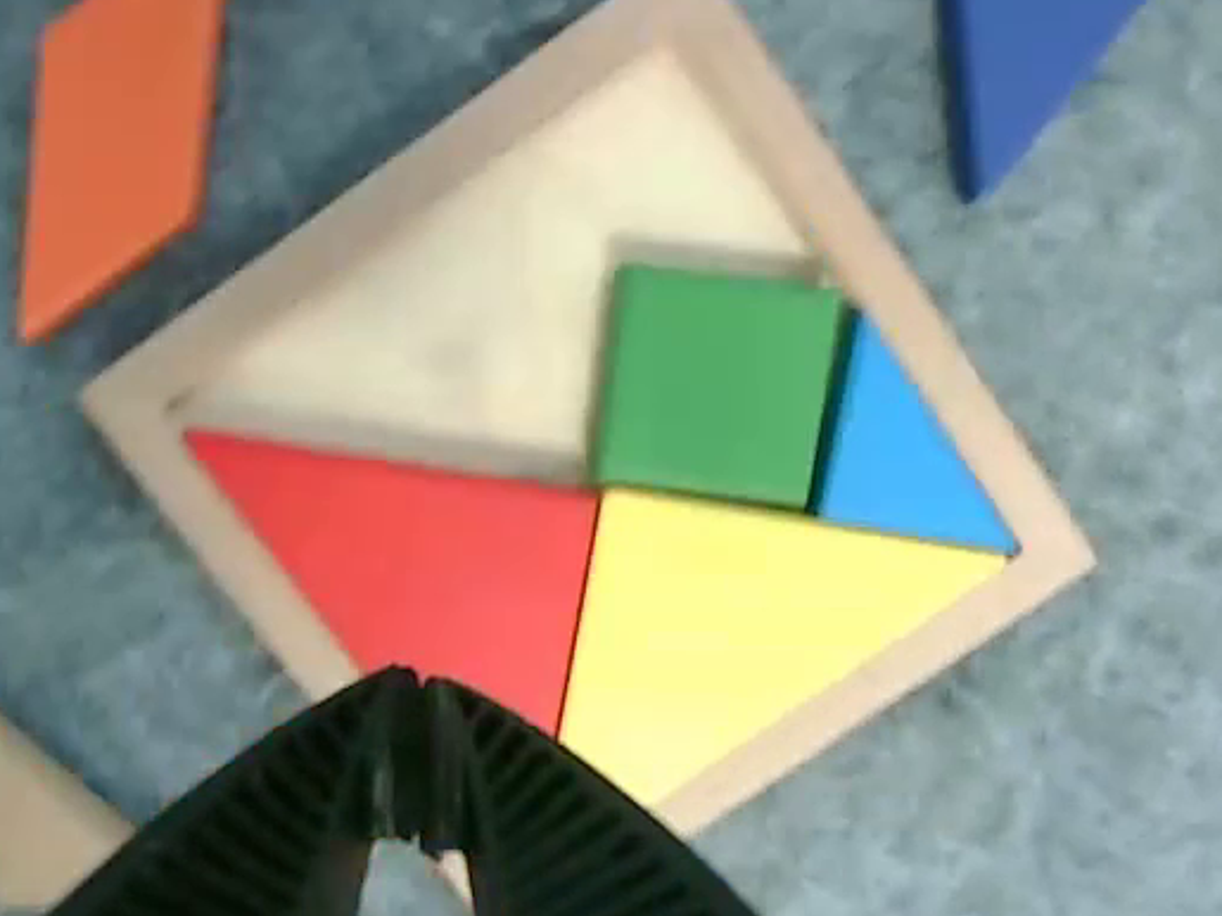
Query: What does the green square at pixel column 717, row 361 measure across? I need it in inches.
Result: 1.4 inches
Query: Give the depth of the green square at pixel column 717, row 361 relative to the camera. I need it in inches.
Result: 6.8 inches
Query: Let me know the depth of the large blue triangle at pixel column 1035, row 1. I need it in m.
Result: 0.167 metres
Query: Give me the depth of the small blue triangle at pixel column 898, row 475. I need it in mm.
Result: 175 millimetres
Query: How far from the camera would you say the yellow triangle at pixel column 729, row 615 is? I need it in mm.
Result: 177 millimetres
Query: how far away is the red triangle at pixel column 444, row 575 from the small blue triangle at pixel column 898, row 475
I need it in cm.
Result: 7.6 centimetres
